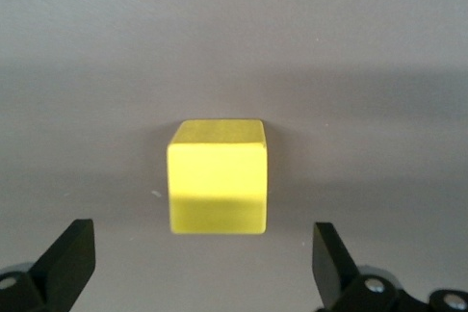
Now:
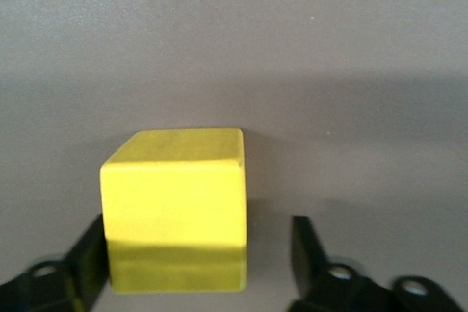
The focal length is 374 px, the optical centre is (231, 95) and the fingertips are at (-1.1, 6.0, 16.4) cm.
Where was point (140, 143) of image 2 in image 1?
[189, 129]
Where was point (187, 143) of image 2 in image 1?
[224, 131]
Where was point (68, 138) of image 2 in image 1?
[132, 124]
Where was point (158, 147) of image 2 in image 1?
[204, 133]
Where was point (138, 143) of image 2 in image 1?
[188, 129]
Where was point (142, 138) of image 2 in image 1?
[189, 125]
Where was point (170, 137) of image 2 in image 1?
[211, 125]
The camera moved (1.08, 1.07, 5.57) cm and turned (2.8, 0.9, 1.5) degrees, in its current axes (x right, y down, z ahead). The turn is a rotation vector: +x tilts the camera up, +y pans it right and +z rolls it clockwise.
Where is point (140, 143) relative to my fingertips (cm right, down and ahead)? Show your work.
Same point in image 1: (189, 129)
Lens distortion: small
With the camera's turn undone = (189, 129) rotated by (-2.8, -0.9, -1.5) degrees = (184, 149)
Parallax in x = 184 - 140 = 44 px
Pixels from centre = 184 - 231 = -47 px
Depth = (focal length * move right - pixels from centre * move ahead) / parallax = (374 * 1.08 - (-47) * 5.57) / 44 = (403.92 - (-261.79)) / 44 = 665.71 / 44 = 15.1 cm
Right of the camera = (x - centre x) * depth / focal length = (140 - 231) * 15.1 / 374 = -3.7 cm
Down from the camera = (y - centre y) * depth / focal length = (143 - 95) * 15.1 / 374 = 1.9 cm
Offset = (right, down, depth) - fingertips = (-3.7, 1.9, 15.1) - (-1.1, 6.0, 16.4) = (-2.6, -4.1, -1.3) cm
Between the fingers? no
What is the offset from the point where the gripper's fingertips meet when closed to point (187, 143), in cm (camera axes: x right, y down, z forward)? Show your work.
Same point in image 1: (224, 131)
Lens distortion: small
With the camera's turn undone = (224, 131) rotated by (-2.8, -0.9, -1.5) degrees = (219, 150)
Parallax in x = 219 - 187 = 32 px
Pixels from centre = 219 - 231 = -12 px
Depth = (focal length * move right - pixels from centre * move ahead) / parallax = (374 * 1.08 - (-12) * 5.57) / 32 = (403.92 - (-66.84)) / 32 = 470.76 / 32 = 14.7 cm
Right of the camera = (x - centre x) * depth / focal length = (187 - 231) * 14.7 / 374 = -1.7 cm
Down from the camera = (y - centre y) * depth / focal length = (143 - 95) * 14.7 / 374 = 1.9 cm
Offset = (right, down, depth) - fingertips = (-1.7, 1.9, 14.7) - (-1.1, 6.0, 16.4) = (-0.6, -4.1, -1.7) cm
Between the fingers? no
